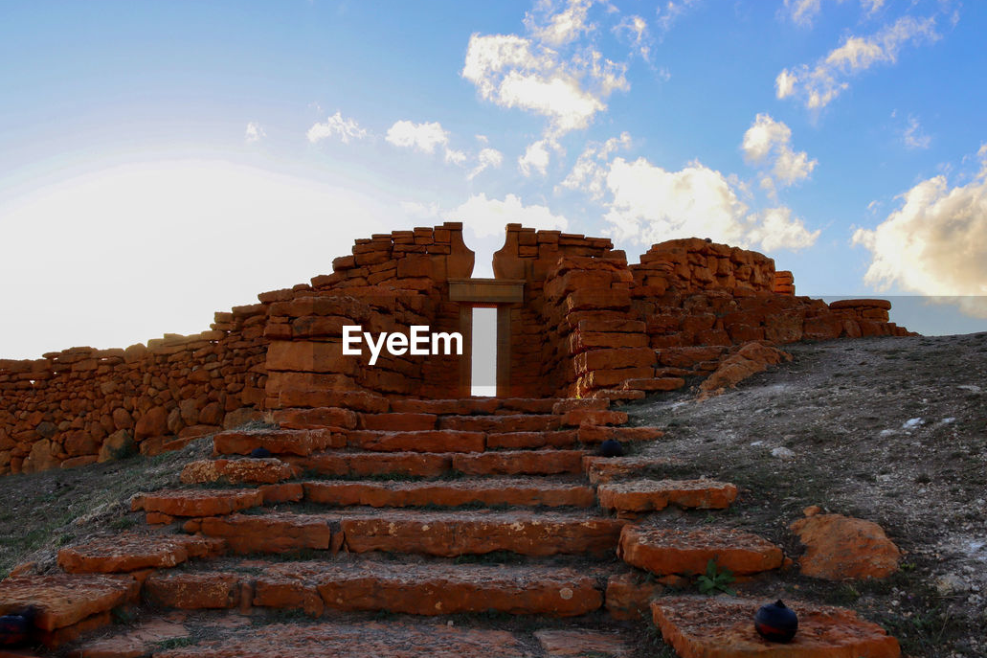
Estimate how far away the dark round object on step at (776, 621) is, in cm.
269.7
